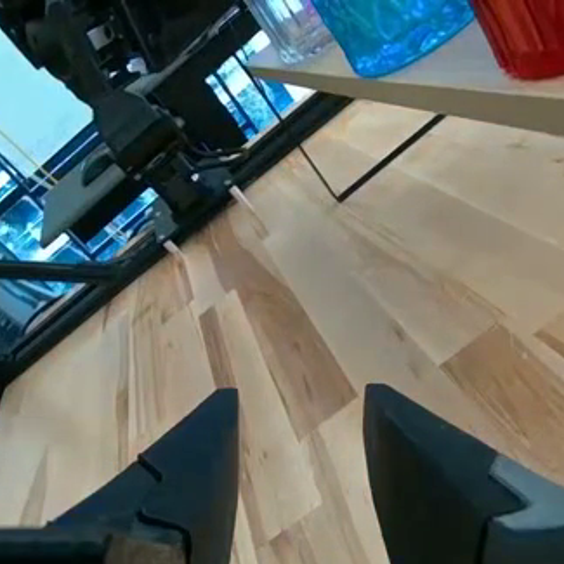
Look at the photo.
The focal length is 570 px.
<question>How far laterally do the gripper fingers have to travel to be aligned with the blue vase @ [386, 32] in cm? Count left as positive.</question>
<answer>-3.8</answer>
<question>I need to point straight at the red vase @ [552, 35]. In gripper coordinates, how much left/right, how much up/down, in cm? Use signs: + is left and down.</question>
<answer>(-6.0, -7.1)</answer>
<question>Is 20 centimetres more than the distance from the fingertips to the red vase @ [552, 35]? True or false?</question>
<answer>true</answer>
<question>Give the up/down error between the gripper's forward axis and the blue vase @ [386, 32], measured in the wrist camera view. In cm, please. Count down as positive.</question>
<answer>-8.0</answer>
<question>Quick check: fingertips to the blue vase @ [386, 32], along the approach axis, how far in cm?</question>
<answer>13.0</answer>
